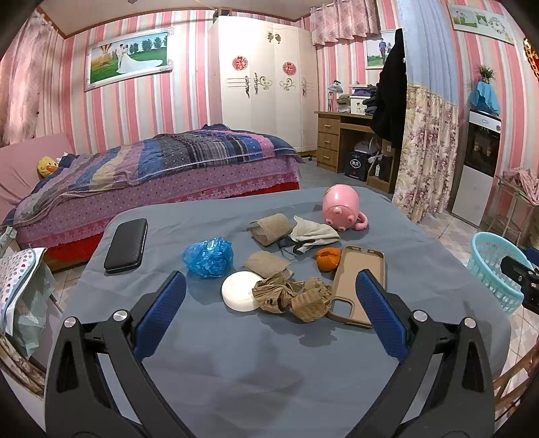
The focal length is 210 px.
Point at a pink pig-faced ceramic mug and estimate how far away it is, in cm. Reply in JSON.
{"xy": [340, 207], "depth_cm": 36.9}
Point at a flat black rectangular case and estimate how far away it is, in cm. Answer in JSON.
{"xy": [126, 244], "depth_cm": 33.4}
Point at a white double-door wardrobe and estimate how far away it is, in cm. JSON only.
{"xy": [266, 84], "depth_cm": 242.4}
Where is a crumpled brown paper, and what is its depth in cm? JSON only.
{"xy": [291, 296], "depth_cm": 21.8}
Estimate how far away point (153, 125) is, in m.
2.43
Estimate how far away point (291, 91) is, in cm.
263.4
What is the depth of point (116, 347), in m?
0.04
